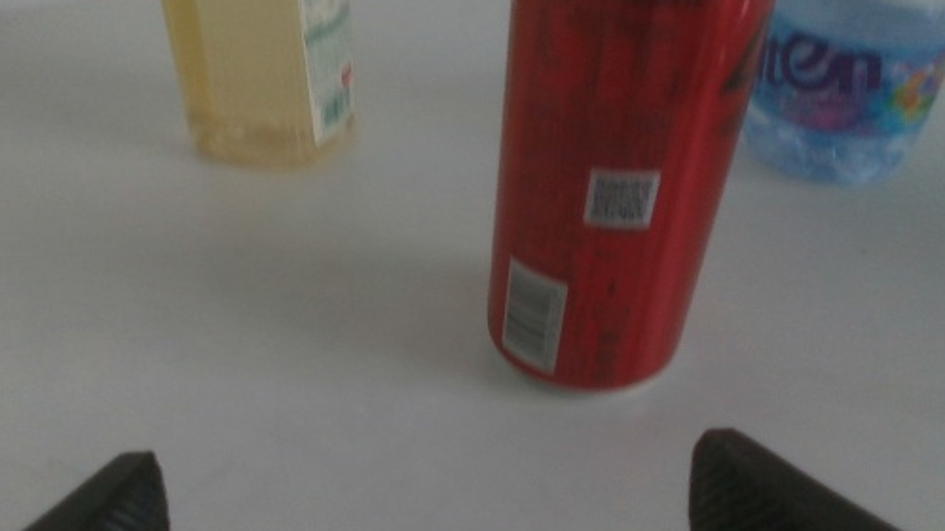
Is the gripper currently to the right of the can, so that it must move left?
A: No
B: Yes
A
What is the forward (approach-axis) distance from the jaw tips to the can?
A: 176mm
B: 43mm
C: 87mm
D: 357mm
C
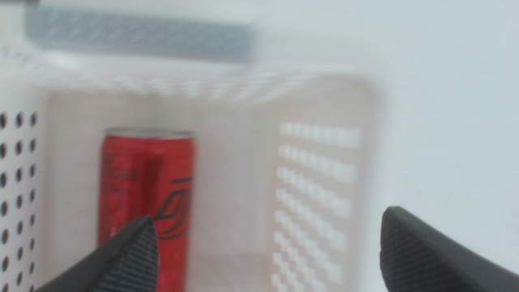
Is the gripper currently to the right of the red can, so that it must move left?
A: No
B: Yes
B
What is the forward (approach-axis) distance from the jaw tips to the red can?
A: 158mm
B: 27mm
C: 48mm
D: 87mm
D
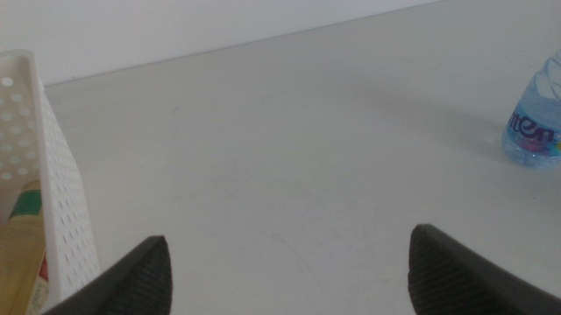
Is the gripper currently to the right of the dustbin at column 53, row 192, so that it must move left?
A: No
B: Yes
B
What is the forward (approach-axis) distance from the jaw tips to the yellow-drink bottle at column 22, row 255?
A: 306mm
B: 151mm
B
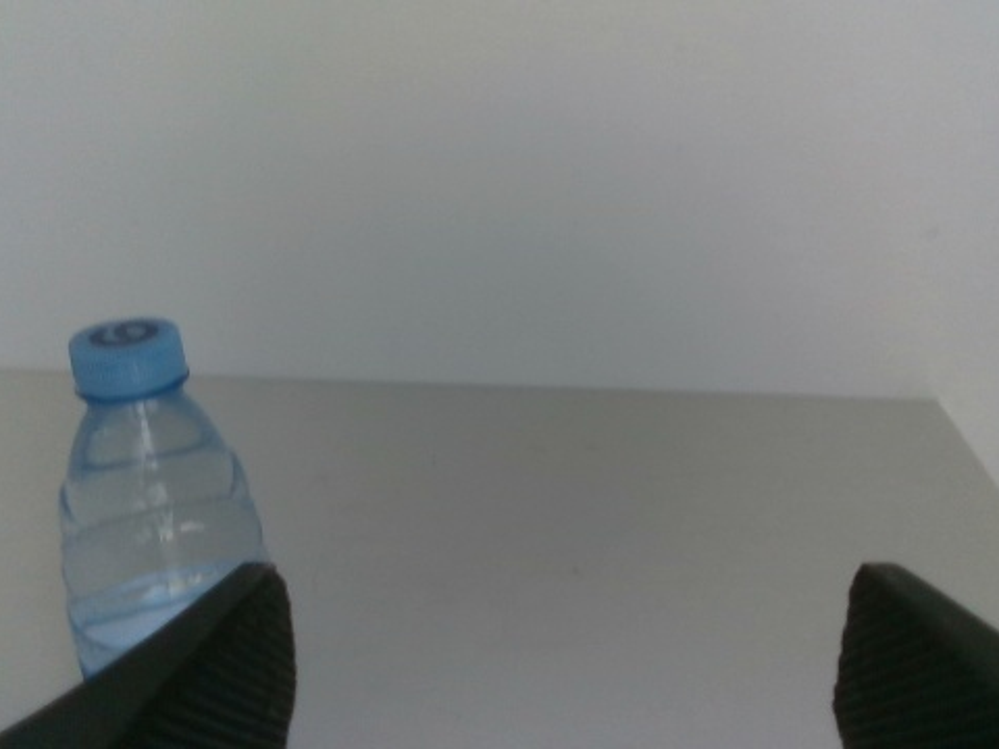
Is the gripper currently to the right of the bottle at column 152, row 510, so that it must move left?
A: No
B: Yes
B
What is the forward (approach-axis) distance from the jaw tips to the bottle at column 152, row 510?
A: 235mm
B: 75mm
C: 110mm
D: 161mm
D
